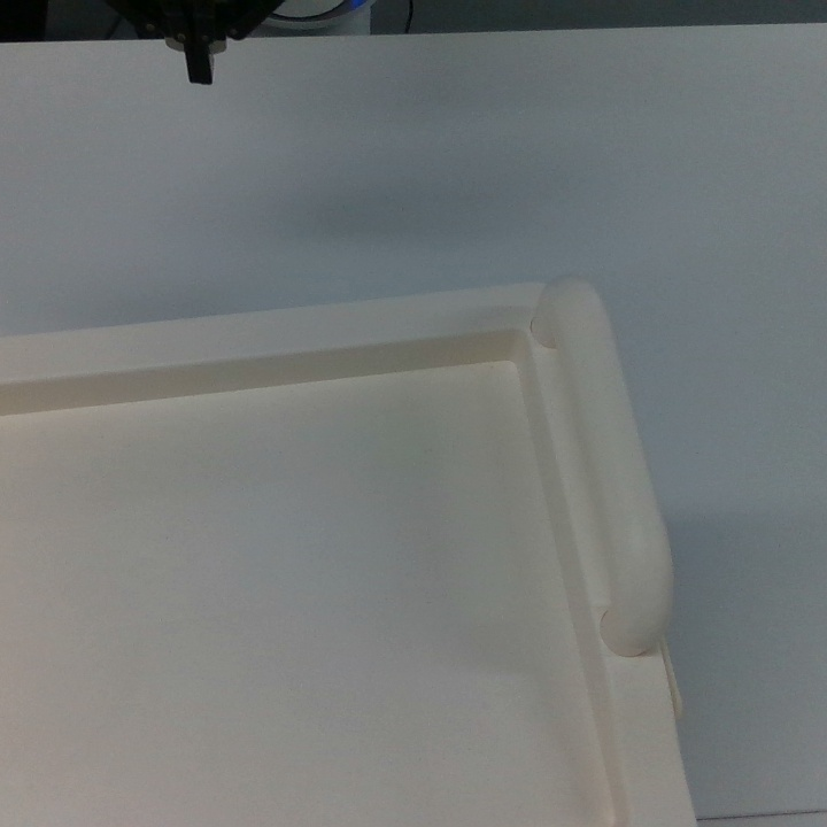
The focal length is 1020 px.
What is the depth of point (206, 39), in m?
0.634
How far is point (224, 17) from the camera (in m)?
0.630
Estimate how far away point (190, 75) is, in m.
0.663
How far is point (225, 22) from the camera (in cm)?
62.8
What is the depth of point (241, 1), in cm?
63.1
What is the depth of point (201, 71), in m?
0.660
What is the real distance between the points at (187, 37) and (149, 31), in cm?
2.3
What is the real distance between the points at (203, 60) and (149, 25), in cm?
4.1
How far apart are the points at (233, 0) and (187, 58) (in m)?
0.046
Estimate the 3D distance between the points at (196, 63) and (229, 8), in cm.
4.2
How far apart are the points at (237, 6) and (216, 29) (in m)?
0.021
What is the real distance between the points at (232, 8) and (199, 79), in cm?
5.7
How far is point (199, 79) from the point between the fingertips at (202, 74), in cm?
1.0
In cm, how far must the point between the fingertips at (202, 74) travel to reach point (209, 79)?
1.5
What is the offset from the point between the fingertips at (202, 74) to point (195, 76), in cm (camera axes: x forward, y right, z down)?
-1.4, -0.2, 0.6
